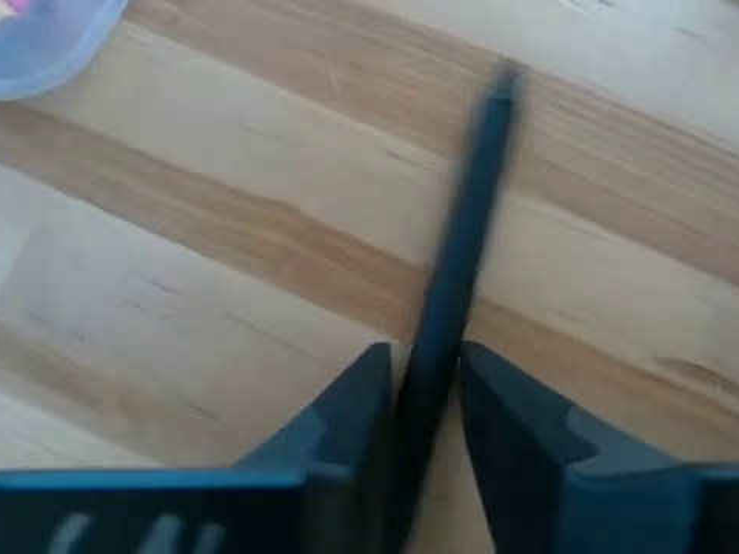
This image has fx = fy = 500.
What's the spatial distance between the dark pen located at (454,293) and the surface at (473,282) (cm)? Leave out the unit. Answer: 0.6
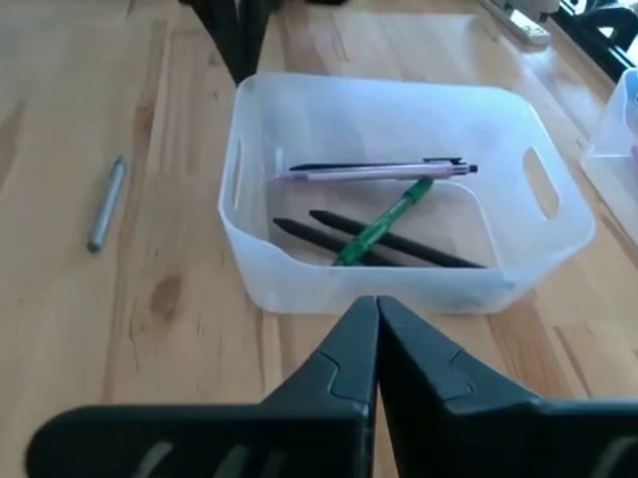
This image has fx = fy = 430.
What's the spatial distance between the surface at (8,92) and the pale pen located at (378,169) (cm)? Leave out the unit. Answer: 32.0
